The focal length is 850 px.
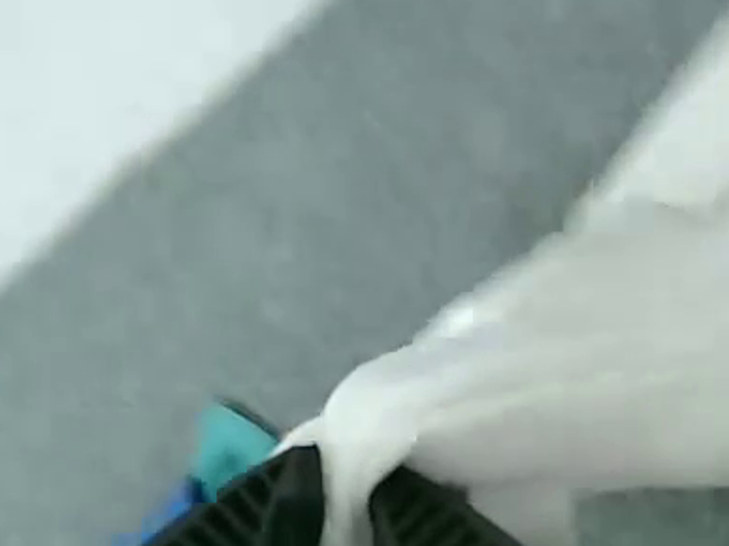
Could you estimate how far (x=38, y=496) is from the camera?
0.448 meters

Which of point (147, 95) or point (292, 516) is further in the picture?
point (147, 95)

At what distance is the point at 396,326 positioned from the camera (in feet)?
1.281

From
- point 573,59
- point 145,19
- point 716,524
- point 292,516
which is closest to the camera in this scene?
point 292,516

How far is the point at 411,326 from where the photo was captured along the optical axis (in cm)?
38.7

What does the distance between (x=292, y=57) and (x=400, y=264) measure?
0.141 meters

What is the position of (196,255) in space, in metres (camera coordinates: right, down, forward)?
(-0.089, -0.009, 0.452)

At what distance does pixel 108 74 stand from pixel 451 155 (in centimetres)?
19.0

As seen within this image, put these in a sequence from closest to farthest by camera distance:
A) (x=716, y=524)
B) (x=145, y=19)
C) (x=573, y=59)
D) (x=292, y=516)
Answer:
1. (x=292, y=516)
2. (x=716, y=524)
3. (x=573, y=59)
4. (x=145, y=19)

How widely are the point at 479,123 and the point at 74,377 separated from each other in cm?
25.3

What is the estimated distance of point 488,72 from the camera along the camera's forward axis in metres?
0.412

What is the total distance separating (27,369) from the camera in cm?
47.9

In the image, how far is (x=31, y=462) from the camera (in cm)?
45.7

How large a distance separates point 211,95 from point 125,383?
0.545 ft

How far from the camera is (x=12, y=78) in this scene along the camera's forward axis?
1.442 feet

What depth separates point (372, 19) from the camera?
452 millimetres

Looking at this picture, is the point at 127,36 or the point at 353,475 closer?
the point at 353,475

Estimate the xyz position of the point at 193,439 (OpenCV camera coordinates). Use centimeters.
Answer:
(-8.5, 8.2, 41.7)

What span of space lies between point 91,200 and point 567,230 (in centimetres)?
27.9

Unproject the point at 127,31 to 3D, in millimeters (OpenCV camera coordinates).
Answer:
(-121, -123, 447)

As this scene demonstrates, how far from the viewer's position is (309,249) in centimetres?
42.4

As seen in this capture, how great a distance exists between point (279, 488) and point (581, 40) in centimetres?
32.9
